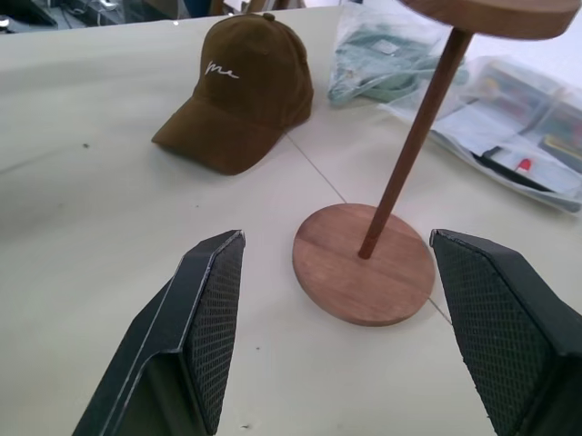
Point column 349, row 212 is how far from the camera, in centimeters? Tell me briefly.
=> Roughly 37 centimetres from the viewpoint.
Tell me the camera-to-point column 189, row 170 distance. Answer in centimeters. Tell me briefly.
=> 40 centimetres, roughly.
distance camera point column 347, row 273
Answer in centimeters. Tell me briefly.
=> 32 centimetres from the camera.
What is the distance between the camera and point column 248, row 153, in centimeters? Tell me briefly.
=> That's 42 centimetres.
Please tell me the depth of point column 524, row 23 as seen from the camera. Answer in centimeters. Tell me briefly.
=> Maybe 15 centimetres.
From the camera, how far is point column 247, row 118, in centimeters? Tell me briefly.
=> Close to 43 centimetres.
